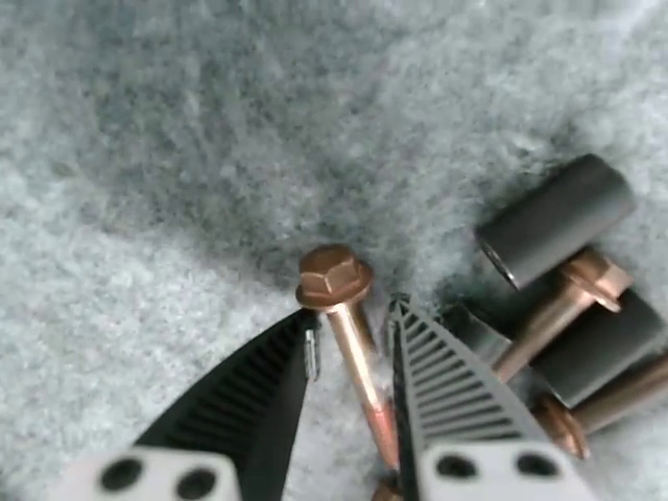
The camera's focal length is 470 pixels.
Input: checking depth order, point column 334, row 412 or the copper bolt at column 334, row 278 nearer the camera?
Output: copper bolt at column 334, row 278
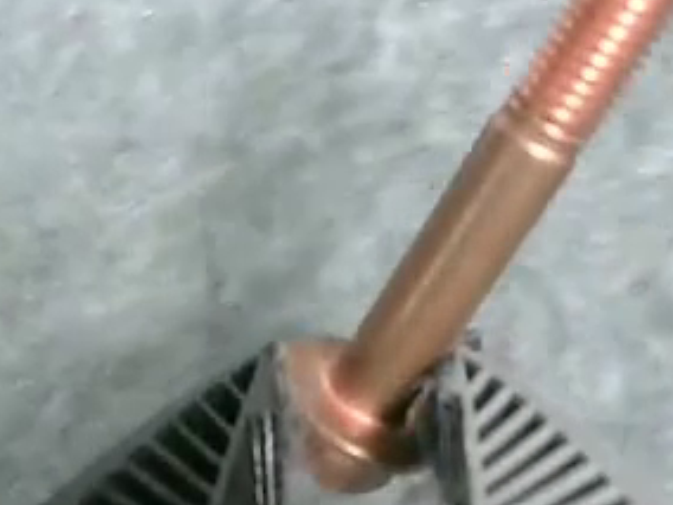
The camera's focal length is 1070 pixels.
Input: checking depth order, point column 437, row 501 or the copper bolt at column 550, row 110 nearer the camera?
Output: copper bolt at column 550, row 110
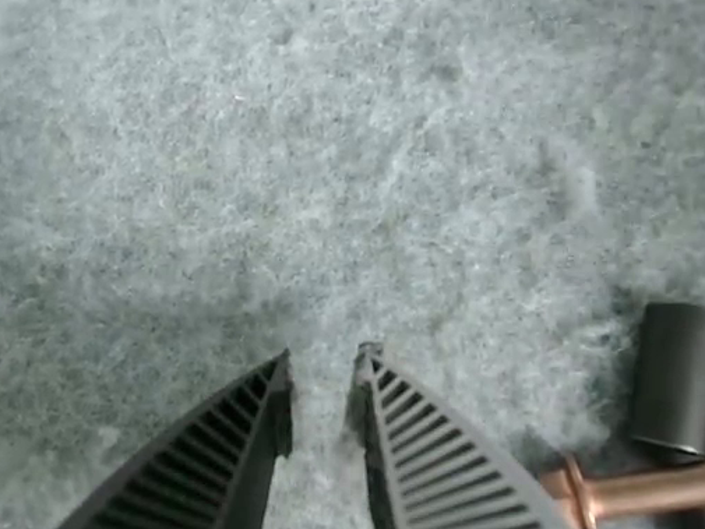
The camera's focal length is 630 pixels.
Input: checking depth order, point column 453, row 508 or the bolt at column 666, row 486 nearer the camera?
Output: point column 453, row 508
